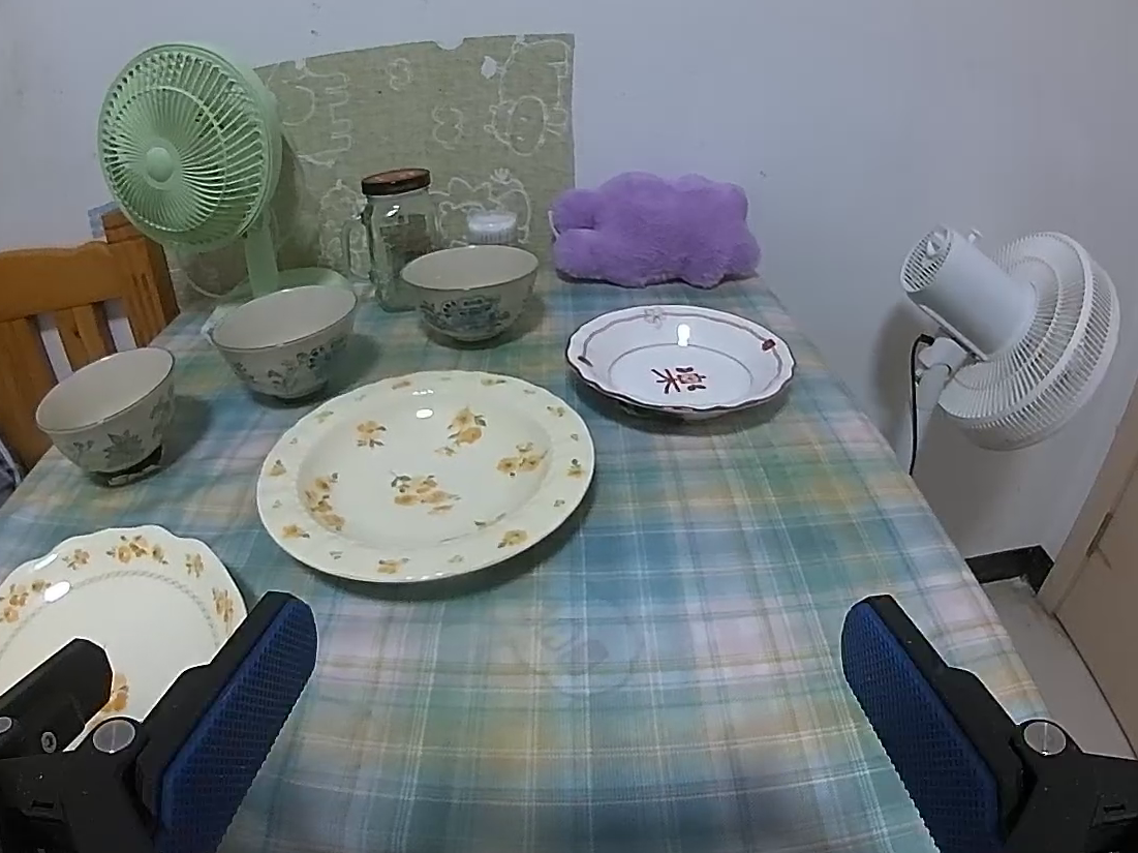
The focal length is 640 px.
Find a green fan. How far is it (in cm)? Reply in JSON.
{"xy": [188, 122], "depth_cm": 44.2}
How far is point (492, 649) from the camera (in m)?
0.30
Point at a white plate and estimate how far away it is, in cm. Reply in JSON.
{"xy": [418, 477], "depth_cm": 40.4}
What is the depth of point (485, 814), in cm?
22.2
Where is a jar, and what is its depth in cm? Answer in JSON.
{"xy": [401, 211], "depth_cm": 59.9}
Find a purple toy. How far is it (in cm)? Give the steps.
Pixel: (642, 230)
Edge pixels: (554, 227), (748, 230)
Size in the image = √((748 - 554)² + (230 - 227)²) = 194 px
Real size ≈ 21.9 cm
Depth = focal length · real size / size in the image = 640 · 21.9 / 194 = 72.2 cm
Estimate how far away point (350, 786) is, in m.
0.23
